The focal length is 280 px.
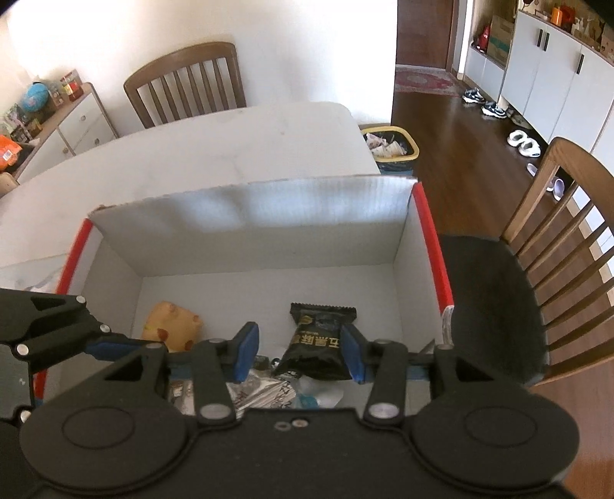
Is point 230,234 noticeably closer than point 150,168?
Yes

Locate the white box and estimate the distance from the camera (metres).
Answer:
(249, 223), 0.220 metres

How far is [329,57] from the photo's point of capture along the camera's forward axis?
0.898 metres

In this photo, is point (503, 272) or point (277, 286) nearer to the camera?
point (277, 286)

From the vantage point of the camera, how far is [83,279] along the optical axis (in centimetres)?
19.3

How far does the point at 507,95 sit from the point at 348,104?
5.218 ft

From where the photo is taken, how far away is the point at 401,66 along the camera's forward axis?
2155mm

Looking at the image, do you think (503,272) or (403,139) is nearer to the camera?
(503,272)

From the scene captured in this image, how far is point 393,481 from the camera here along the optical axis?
0.116 feet

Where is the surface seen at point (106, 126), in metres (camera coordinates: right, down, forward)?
(-0.902, -0.628, 0.988)

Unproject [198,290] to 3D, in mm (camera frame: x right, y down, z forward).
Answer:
(-102, 28, 273)

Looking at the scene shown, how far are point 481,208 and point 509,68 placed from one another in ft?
4.394

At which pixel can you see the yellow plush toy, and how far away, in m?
[172,326], 0.208 m

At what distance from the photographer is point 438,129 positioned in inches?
63.63

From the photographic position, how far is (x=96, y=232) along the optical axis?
21.1 cm

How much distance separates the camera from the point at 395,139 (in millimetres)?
1130

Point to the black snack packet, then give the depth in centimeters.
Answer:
(321,341), 20.0 centimeters

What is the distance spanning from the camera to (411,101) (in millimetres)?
1818

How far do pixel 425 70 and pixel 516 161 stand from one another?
1444mm

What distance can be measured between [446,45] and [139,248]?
3.140 meters
